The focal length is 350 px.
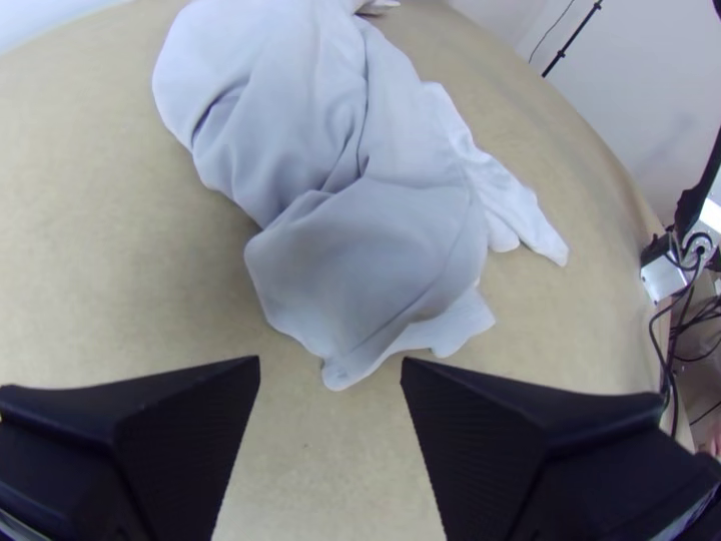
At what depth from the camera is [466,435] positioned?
0.220 feet

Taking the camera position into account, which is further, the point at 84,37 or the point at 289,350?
the point at 84,37

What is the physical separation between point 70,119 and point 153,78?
70mm

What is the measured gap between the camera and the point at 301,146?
16.2 cm

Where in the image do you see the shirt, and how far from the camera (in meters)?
(374, 260), 0.132 meters

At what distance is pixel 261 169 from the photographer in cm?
15.8

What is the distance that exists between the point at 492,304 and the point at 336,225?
0.452ft

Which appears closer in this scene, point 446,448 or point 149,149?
point 446,448

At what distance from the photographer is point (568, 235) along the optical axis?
11.84 inches

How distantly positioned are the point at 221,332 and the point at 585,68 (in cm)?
172.7

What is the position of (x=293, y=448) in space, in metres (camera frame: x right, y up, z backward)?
(-0.029, -0.081, -0.141)

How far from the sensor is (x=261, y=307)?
0.538 feet

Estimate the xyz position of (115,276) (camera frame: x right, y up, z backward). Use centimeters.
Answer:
(-12.0, -0.2, -14.0)

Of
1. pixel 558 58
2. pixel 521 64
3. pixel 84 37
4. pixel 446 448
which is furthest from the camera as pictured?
pixel 558 58

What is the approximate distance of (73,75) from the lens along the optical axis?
0.18 metres

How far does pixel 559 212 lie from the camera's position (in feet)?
1.02

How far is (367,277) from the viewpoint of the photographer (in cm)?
13.2

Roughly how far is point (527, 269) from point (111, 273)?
278 mm
